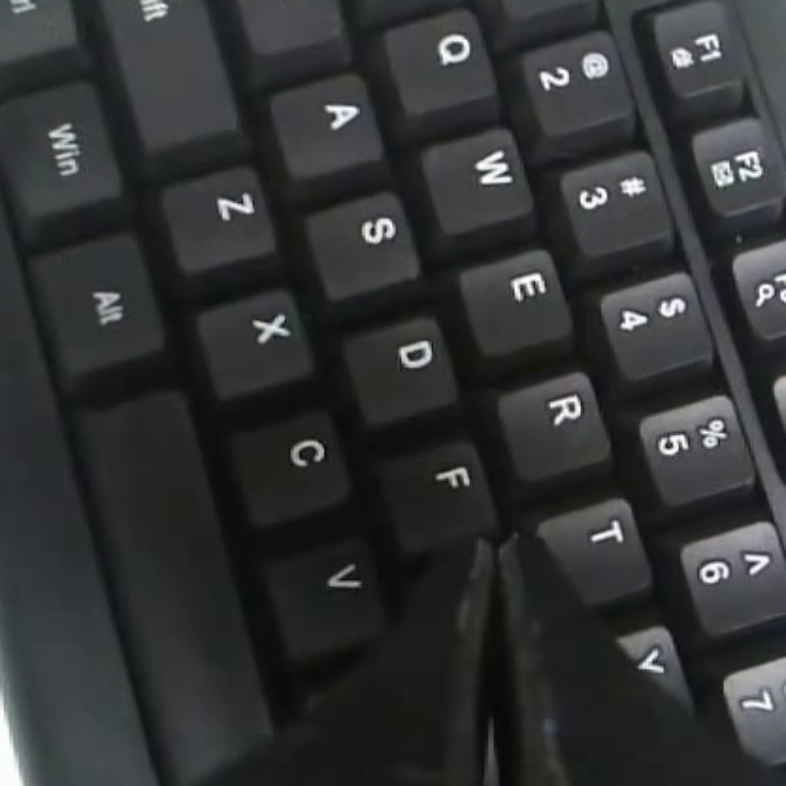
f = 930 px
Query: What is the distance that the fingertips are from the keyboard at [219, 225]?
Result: Measured from the fingertips, the keyboard at [219, 225] is 7.2 cm away.
